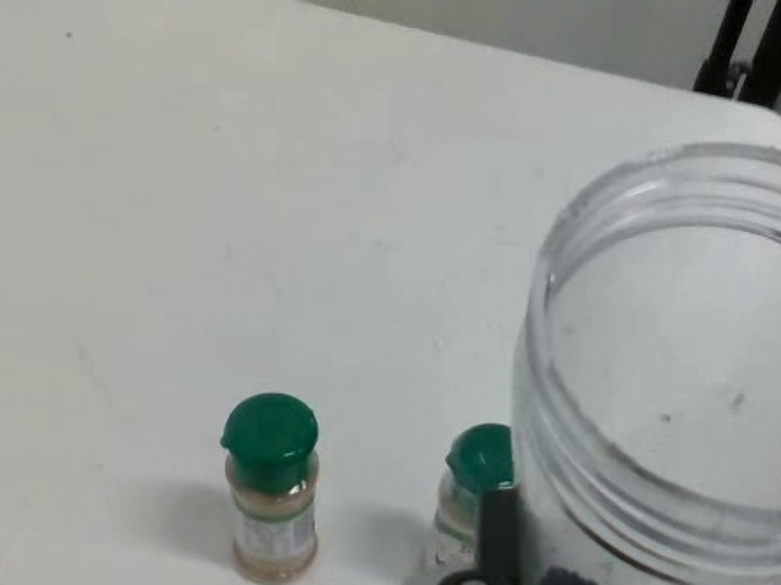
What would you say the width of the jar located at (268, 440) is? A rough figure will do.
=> 3 centimeters
